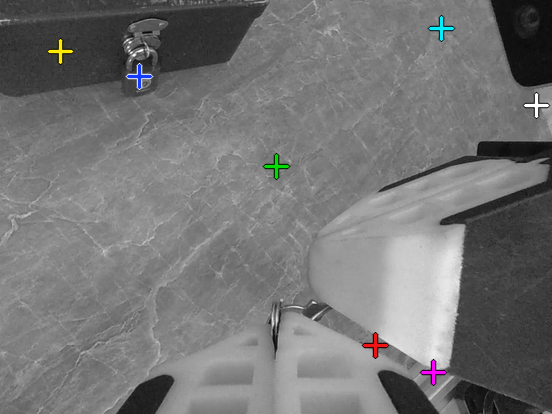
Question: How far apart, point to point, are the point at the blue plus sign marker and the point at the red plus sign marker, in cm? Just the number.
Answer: 28.7

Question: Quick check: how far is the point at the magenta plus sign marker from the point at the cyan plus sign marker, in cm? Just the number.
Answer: 40.2

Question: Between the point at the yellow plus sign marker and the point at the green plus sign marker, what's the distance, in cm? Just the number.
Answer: 16.5

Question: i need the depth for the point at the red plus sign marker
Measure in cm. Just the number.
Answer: 30.1

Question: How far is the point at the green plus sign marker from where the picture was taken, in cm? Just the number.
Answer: 28.5

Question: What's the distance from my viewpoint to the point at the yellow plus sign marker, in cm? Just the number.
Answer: 18.3

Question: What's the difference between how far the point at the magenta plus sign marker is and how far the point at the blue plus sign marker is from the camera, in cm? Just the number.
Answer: 10.2

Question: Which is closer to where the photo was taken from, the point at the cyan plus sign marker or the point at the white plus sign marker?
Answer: point at the cyan plus sign marker

